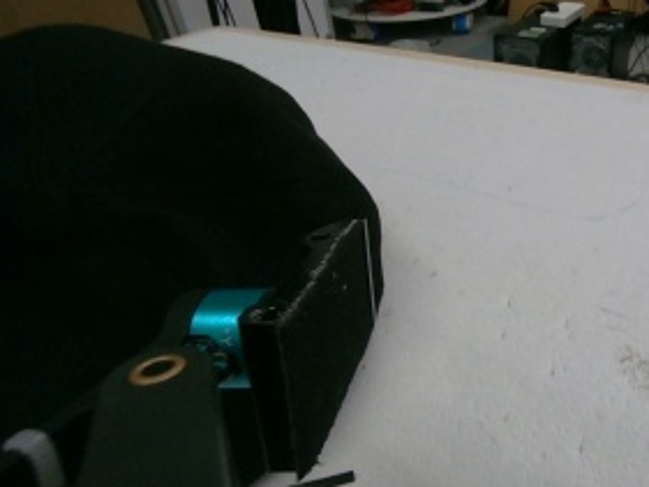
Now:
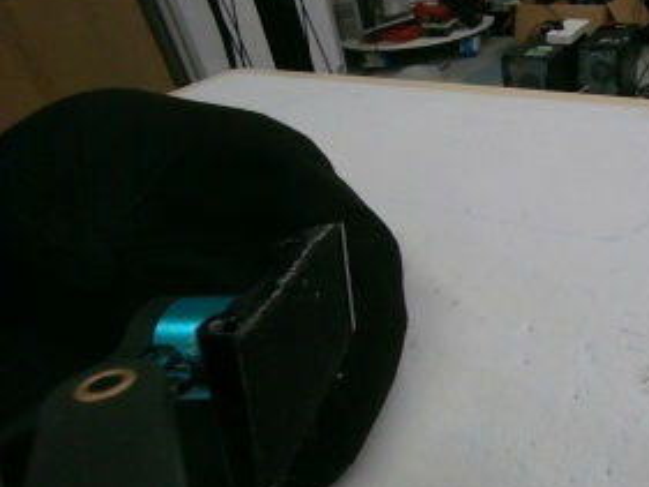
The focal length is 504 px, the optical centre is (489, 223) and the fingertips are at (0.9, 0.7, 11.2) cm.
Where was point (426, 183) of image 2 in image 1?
[410, 152]
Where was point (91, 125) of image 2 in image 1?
[50, 61]
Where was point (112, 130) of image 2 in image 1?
[73, 68]
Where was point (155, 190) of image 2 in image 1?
[120, 135]
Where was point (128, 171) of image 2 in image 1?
[90, 113]
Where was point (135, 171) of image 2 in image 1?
[97, 114]
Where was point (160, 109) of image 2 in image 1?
[129, 51]
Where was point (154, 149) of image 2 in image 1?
[119, 92]
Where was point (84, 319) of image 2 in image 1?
[36, 267]
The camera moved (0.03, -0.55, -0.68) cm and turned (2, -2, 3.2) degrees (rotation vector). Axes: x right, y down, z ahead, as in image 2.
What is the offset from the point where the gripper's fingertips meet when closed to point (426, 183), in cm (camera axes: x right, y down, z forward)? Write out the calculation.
Same point in image 1: (410, 152)
Lens distortion: small
Corrected for the turn = (410, 152) rotated by (-2, 2, -3.2) degrees = (425, 174)
Disparity in y = 174 - 183 = -9 px, too small to triangulate
Depth by eye ≈ 36.8 cm
Right of the camera = (x - centre x) · depth / focal length = (426 - 489) · 36.8 / 504 = -4.6 cm
Down from the camera = (y - centre y) · depth / focal length = (183 - 223) · 36.8 / 504 = -2.9 cm
Offset = (right, down, depth) - fingertips = (-4.6, -2.9, 36.8) - (0.9, 0.7, 11.2) = (-5.5, -3.6, 25.6) cm
If I closed now, would that point be between the fingertips? no
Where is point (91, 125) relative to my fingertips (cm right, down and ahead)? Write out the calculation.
Same point in image 1: (50, 61)
Lens distortion: small
Corrected for the turn = (50, 61) rotated by (-2, 2, -3.2) degrees = (77, 108)
Disparity in y = 108 - 125 = -17 px
Pixels from centre = 108 - 223 = -115 px
Depth = (focal length · move down - pixels from centre · move ahead) / disparity = (504 · (-0.55) - (-115) · (-0.68)) / (-17) = (-277.2 - 78.2) / (-17) = -355.4 / (-17) = 20.9 cm
Right of the camera ≈ -16.7 cm
Down from the camera ≈ -4.1 cm
Offset = (right, down, depth) - fingertips = (-16.7, -4.1, 20.9) - (0.9, 0.7, 11.2) = (-17.6, -4.8, 9.7) cm
If I closed now, would that point be between the fingertips? no
